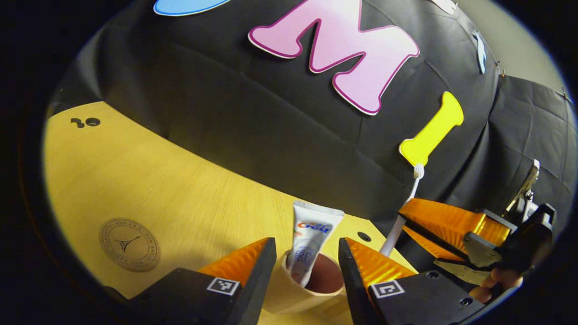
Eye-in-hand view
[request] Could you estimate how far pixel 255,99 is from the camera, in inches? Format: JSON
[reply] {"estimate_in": 14.2}
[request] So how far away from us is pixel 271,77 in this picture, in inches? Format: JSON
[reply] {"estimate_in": 13.2}
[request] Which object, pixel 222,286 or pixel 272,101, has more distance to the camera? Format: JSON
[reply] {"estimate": "pixel 272,101"}
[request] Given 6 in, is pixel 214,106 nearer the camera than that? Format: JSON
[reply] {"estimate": false}
